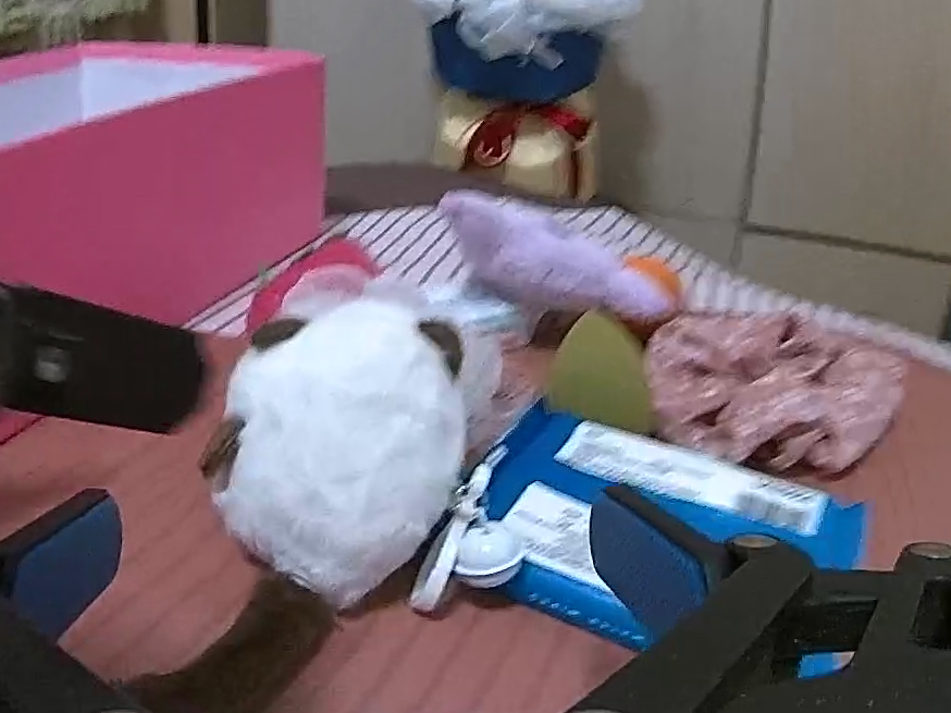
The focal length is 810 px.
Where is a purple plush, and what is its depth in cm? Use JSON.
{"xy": [517, 250], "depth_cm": 34.7}
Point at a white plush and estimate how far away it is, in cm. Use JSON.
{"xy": [342, 477], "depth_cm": 20.9}
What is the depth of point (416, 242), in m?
0.483
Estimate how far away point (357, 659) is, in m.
0.207
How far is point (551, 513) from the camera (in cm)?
24.3
